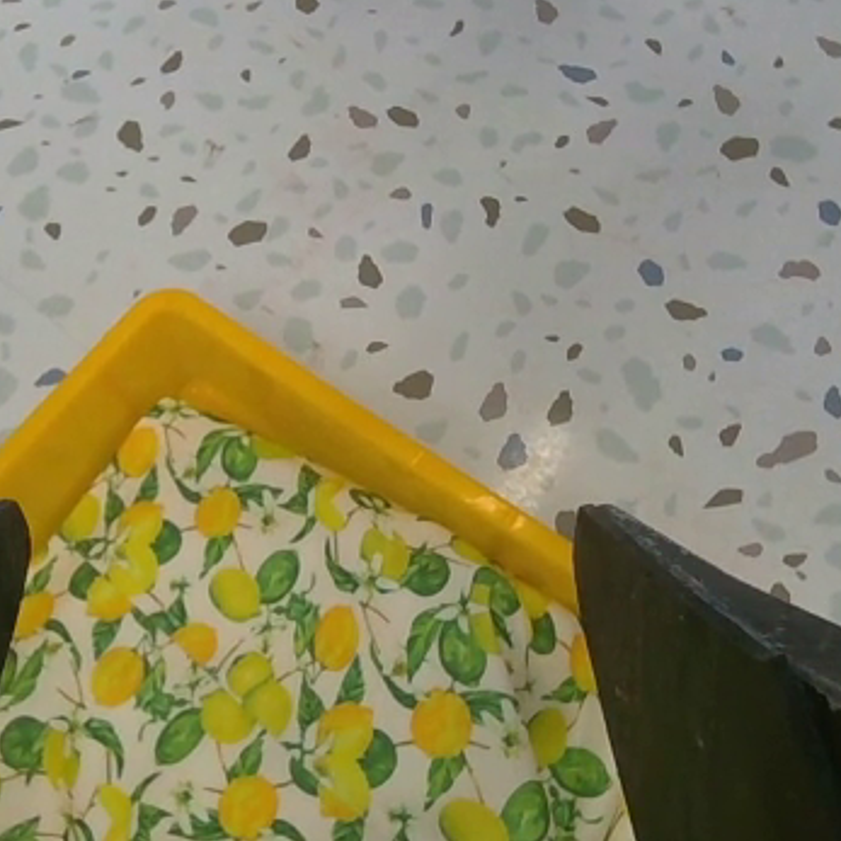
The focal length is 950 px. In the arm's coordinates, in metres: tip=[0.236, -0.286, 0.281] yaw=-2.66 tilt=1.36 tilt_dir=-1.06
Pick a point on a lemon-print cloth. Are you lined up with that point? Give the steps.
Lemon-print cloth: pixel (289, 718)
Spot straight below the gripper: (388, 735)
Gap right in the picture ≈ -0.038 m
Gap up in the picture ≈ 0.009 m
Picture right, in the arm's axes = (cos(yaw), sin(yaw)) = (cos(-2.66), sin(-2.66)) = (-0.886, -0.463)
Picture up, in the arm's axes = (-sin(yaw), cos(yaw)) = (0.463, -0.886)
Move = gap right × picture right + gap up × picture up = -0.038 × (-0.886, -0.463) + 0.009 × (0.463, -0.886) = (0.038, 0.010) m
New position = tip + move = (0.236, -0.286) + (0.038, 0.010) = (0.274, -0.276) m
Length of the move = √(0.038² + 0.010²) = 0.039 m
Lined up (within 0.02 m)? 0.039 ≥ 0.02, so no
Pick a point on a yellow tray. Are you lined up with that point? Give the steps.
Yellow tray: pixel (175, 347)
Spot straight below the gripper: (388, 735)
Gap right in the picture ≈ -0.092 m
Gap up in the picture ≈ 0.167 m
Picture right, in the arm's axes = (cos(yaw), sin(yaw)) = (cos(-2.66), sin(-2.66)) = (-0.886, -0.463)
Picture up, in the arm's axes = (-sin(yaw), cos(yaw)) = (0.463, -0.886)
Move = gap right × picture right + gap up × picture up = -0.092 × (-0.886, -0.463) + 0.167 × (0.463, -0.886) = (0.159, -0.105) m
New position = tip + move = (0.236, -0.286) + (0.159, -0.105) = (0.395, -0.391) m
Length of the move = √(0.159² + (-0.105)²) = 0.191 m
Lined up (within 0.02 m)? 0.191 ≥ 0.02, so no
